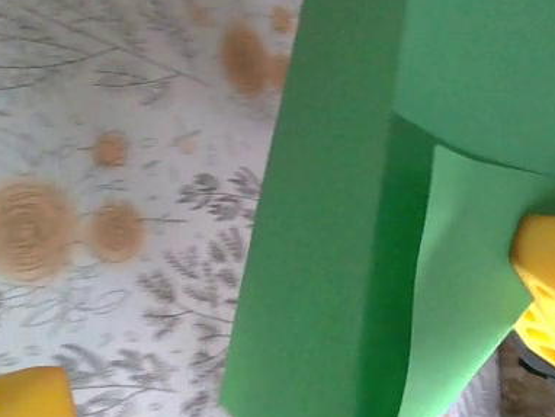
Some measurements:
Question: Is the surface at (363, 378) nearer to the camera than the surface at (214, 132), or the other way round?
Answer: the surface at (363, 378)

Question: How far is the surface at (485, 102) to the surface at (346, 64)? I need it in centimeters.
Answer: 4.1 cm

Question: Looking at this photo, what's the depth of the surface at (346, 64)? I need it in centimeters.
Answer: 16.2 cm

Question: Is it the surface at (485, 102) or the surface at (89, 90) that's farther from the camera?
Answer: the surface at (89, 90)

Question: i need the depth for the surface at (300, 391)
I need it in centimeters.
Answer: 15.4 cm

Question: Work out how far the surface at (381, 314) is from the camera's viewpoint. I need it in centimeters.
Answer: 13.8 cm

